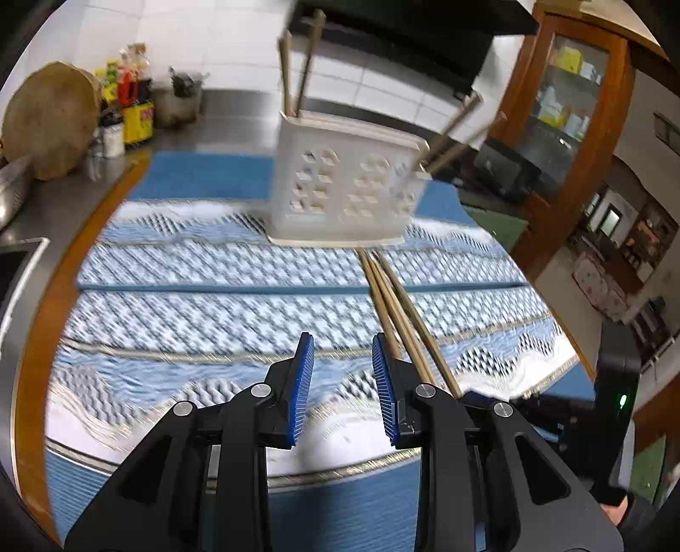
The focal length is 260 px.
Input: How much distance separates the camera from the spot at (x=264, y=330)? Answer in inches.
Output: 8.4
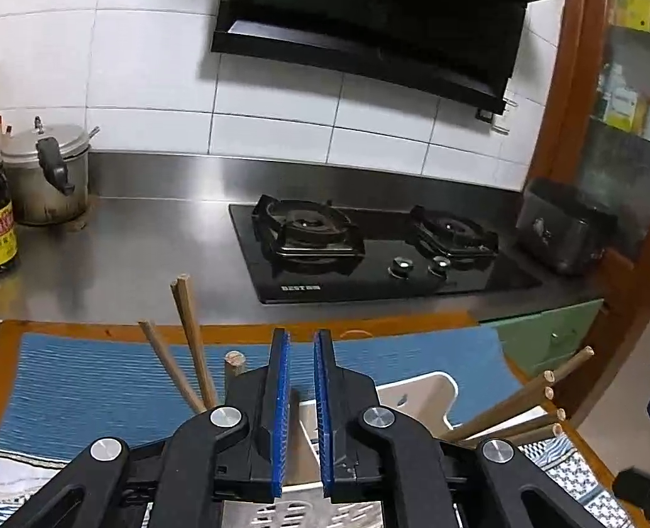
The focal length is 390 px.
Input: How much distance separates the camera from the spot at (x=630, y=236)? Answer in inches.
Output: 39.6
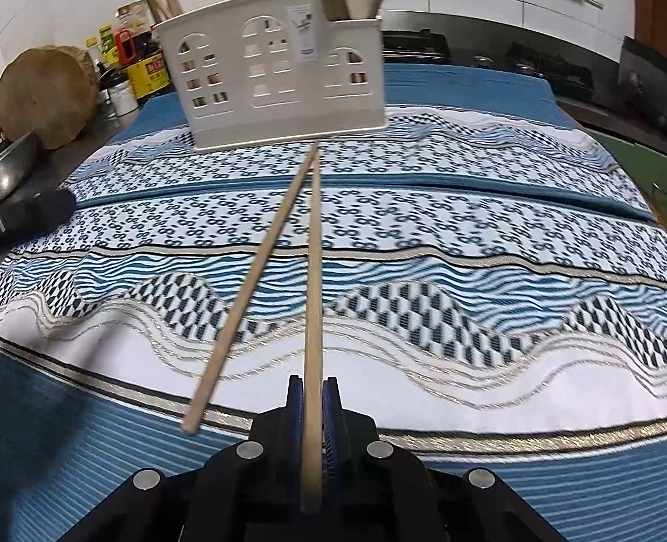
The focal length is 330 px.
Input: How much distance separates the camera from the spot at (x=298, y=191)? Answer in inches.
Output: 8.9
